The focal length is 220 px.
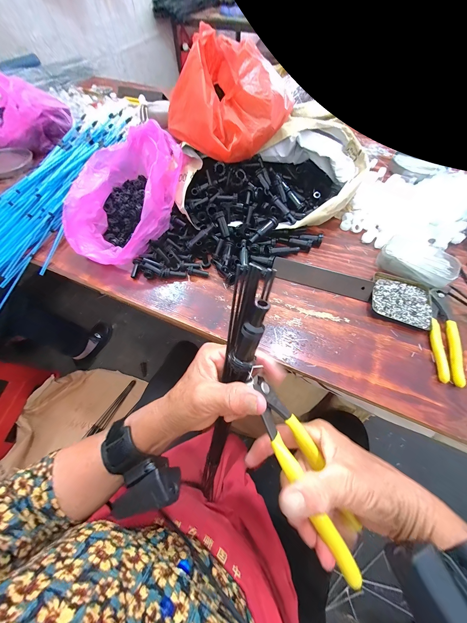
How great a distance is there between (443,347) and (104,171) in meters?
0.67

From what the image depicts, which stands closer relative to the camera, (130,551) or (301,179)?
(130,551)

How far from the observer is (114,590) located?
17.1cm

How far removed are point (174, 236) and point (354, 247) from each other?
36.9 centimetres

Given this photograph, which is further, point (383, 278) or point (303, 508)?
point (383, 278)

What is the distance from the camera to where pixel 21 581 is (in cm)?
15.3

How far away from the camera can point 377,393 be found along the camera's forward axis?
315mm

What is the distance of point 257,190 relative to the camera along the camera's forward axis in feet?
1.44

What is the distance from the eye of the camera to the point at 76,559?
0.587 ft

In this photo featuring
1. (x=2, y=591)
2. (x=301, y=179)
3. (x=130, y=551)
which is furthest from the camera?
(x=301, y=179)

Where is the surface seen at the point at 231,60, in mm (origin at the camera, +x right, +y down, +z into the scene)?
(-4, -403, 353)

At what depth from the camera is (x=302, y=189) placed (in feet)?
1.62

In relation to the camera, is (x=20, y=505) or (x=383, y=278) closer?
(x=20, y=505)

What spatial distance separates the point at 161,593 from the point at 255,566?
185 mm

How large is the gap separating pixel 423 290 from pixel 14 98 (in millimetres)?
998

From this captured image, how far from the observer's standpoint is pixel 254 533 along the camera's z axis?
1.108 ft

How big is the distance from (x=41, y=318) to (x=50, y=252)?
0.49 metres

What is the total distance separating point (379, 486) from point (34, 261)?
2.084 feet

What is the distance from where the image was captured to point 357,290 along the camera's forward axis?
38.9 cm

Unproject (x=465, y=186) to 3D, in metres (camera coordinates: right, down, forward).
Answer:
(0.506, -0.273, 0.480)

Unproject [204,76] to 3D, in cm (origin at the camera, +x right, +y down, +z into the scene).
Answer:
(-4.6, -36.3, 34.0)

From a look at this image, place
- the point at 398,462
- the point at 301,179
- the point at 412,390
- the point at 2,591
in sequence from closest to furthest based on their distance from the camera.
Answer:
1. the point at 2,591
2. the point at 412,390
3. the point at 301,179
4. the point at 398,462

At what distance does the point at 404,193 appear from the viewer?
0.51 meters
